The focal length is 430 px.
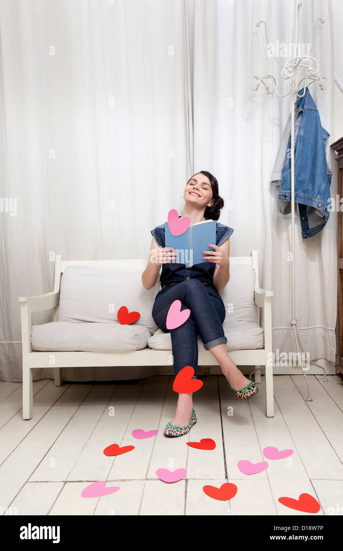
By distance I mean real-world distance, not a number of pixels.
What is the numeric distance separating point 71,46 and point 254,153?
1248 millimetres

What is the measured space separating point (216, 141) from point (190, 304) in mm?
1112

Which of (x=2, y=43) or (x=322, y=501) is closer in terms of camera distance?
(x=322, y=501)

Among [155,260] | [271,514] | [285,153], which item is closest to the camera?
[271,514]

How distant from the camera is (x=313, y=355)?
2646 mm

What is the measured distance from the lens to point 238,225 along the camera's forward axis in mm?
2592

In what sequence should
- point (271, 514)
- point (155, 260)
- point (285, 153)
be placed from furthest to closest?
point (285, 153)
point (155, 260)
point (271, 514)

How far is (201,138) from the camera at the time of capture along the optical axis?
8.30 ft

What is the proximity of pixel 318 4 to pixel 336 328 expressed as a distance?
6.19 ft

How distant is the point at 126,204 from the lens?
103 inches

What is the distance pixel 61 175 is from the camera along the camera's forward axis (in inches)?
103

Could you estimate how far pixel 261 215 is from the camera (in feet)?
8.47

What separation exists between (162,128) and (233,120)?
419mm

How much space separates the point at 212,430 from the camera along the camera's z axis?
1.84m

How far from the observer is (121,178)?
2600 mm

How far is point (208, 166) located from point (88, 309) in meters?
1.08

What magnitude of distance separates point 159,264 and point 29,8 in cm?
175

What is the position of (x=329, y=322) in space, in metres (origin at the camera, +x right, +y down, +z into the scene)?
(0.95, 0.28, 2.60)

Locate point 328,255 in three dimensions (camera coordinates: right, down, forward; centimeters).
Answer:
(94, -12, 259)

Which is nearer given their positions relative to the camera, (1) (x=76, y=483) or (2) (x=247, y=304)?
(1) (x=76, y=483)

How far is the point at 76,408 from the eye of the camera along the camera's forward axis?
7.12 feet

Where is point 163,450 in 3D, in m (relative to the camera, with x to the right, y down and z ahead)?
(-0.03, 0.67, 1.66)

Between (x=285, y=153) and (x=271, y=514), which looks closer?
(x=271, y=514)
